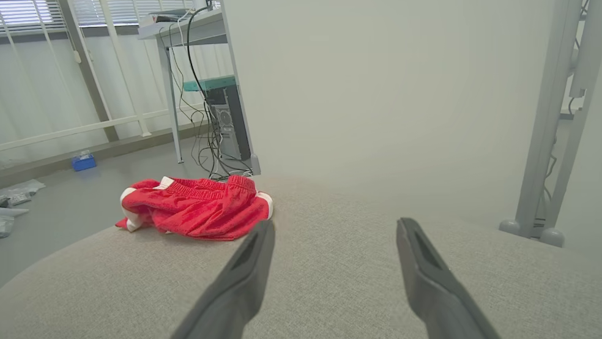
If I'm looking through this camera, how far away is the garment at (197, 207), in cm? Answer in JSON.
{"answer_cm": 42.2}
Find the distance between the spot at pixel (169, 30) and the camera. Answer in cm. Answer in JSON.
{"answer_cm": 129.8}
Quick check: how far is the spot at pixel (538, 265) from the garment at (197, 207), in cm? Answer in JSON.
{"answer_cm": 41.2}
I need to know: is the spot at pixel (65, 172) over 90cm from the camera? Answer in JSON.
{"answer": true}
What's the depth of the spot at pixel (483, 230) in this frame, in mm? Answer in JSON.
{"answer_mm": 371}
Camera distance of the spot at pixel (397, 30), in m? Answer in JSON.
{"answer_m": 0.634}
